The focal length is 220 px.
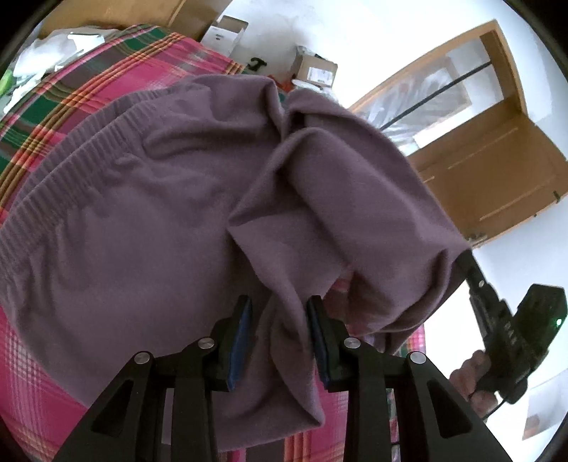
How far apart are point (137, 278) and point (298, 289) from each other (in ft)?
0.320

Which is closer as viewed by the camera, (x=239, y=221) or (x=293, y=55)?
(x=239, y=221)

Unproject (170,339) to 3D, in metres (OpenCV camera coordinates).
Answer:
(-0.065, 0.055, 0.107)

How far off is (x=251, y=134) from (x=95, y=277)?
0.617 ft

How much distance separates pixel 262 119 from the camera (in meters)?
0.211

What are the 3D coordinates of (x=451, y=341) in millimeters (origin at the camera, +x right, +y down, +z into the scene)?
(1124, 646, 1026)

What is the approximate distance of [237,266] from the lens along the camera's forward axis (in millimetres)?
153

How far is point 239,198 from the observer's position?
0.176 metres

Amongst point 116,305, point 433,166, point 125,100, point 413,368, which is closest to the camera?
point 413,368

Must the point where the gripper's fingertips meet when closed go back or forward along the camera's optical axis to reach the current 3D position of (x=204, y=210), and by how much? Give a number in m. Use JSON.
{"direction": "forward", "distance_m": 0.023}

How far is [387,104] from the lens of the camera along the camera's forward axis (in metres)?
1.288

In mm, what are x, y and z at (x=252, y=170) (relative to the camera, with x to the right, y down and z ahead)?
(-29, -70, 198)

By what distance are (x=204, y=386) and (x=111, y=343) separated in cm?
7.7

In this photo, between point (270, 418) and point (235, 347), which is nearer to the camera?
point (235, 347)

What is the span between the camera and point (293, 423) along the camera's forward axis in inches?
4.25

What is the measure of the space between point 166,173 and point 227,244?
73 mm

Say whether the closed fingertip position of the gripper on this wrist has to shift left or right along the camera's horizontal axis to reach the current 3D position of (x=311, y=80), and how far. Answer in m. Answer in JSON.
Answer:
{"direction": "right", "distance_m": 0.141}

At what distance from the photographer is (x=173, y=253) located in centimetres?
13.0

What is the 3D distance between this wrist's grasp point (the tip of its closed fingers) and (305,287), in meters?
0.018

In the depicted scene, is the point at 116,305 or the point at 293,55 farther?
the point at 293,55

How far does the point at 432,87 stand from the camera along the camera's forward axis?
104.3cm

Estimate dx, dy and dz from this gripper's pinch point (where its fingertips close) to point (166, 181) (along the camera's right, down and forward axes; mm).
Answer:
(-86, -81, 10)

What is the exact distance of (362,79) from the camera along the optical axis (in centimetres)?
94.0

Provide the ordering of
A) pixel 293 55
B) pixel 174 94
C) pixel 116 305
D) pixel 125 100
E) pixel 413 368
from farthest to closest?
pixel 293 55, pixel 174 94, pixel 125 100, pixel 116 305, pixel 413 368

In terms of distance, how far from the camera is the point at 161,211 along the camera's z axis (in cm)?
13.4

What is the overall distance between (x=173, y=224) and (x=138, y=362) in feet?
0.323
